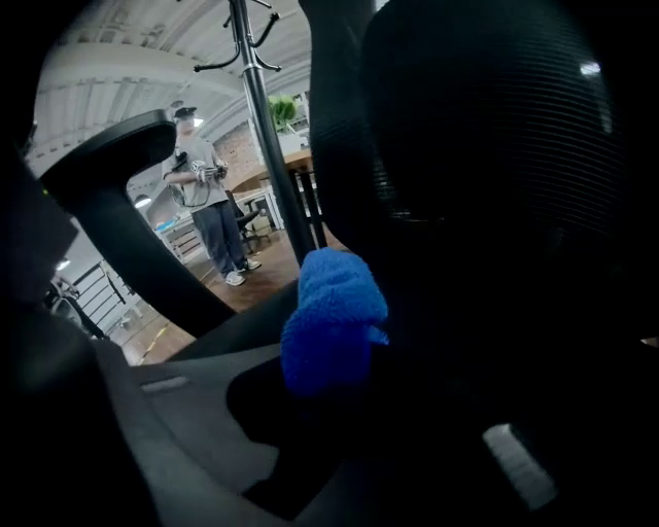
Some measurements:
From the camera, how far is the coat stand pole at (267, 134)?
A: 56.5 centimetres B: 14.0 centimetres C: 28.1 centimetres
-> C
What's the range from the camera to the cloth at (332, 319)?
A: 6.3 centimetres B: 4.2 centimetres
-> A
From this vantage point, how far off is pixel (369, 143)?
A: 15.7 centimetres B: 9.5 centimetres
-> B
